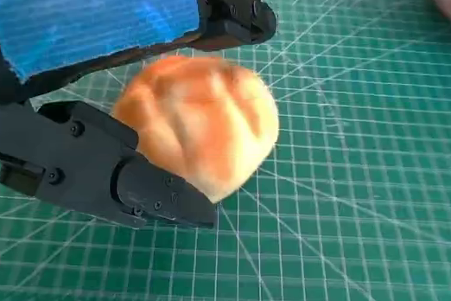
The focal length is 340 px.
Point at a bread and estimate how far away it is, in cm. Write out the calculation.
Position in the image: (201, 114)
Opposite edges: (138, 74), (264, 158)
Apparent size = sqrt((264 - 138)^2 + (158 - 74)^2) = 151 px
True size: about 6.5 cm
Depth = focal length * true size / apparent size = 340 * 6.5 / 151 = 14.6 cm
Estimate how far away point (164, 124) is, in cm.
13.3
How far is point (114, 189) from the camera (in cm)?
8.6
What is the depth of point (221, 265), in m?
0.148
